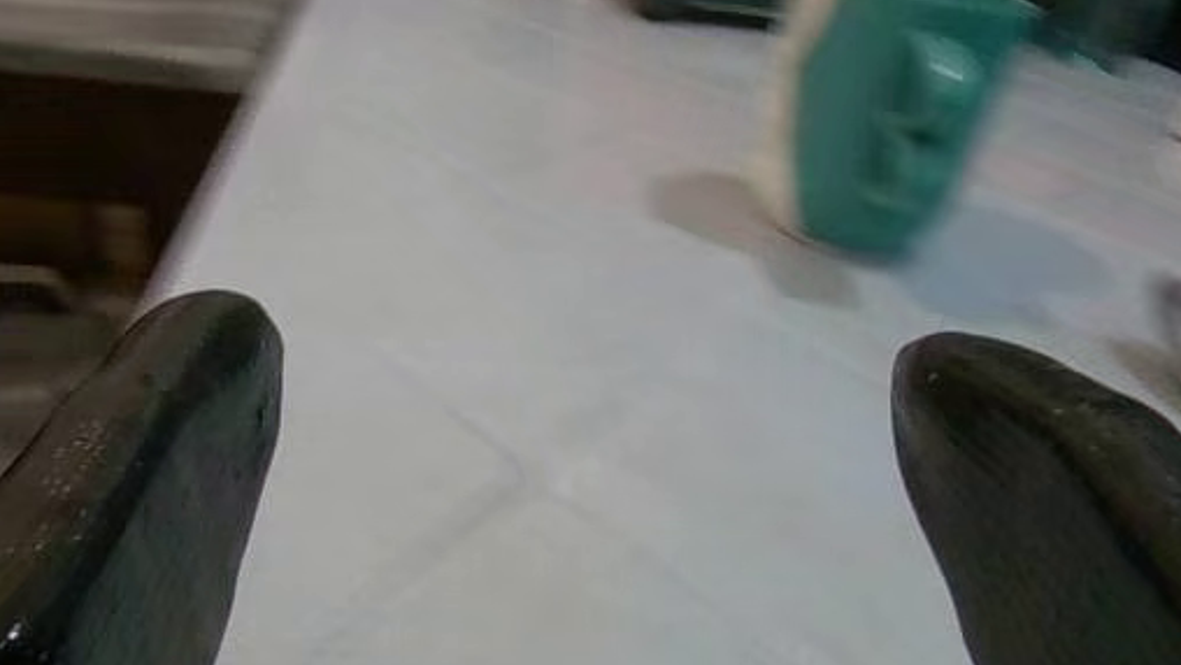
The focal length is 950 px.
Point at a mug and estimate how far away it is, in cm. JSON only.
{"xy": [889, 96], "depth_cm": 30.7}
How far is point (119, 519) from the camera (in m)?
0.063
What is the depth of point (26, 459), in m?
0.068
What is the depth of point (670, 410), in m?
0.251
